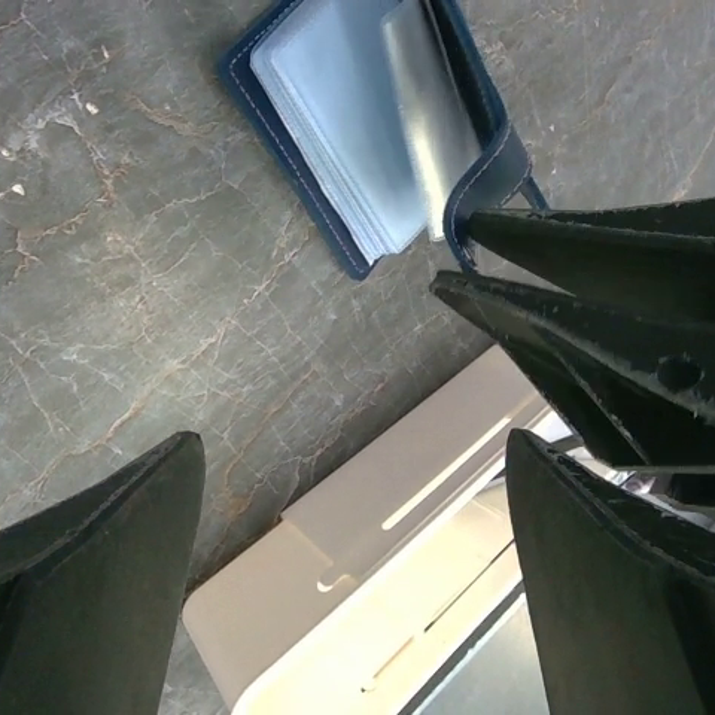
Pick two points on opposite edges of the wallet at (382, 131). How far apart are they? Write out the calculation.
Actual size ≈ 7.7 cm
Edges: (295, 189), (483, 66)
Size in the image = √((483 − 295)² + (189 − 66)²) = 225 px
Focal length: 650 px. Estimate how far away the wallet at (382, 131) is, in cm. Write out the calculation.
Distance from the camera = focal length × actual size ÷ size in the image = 650 × 7.7 ÷ 225 = 22.2 cm
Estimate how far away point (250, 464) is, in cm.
27.2
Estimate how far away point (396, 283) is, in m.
0.293
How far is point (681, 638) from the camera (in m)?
0.066
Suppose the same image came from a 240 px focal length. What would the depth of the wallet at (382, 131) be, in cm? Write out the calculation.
Distance from the camera = focal length × actual size ÷ size in the image = 240 × 7.7 ÷ 225 = 8.2 cm
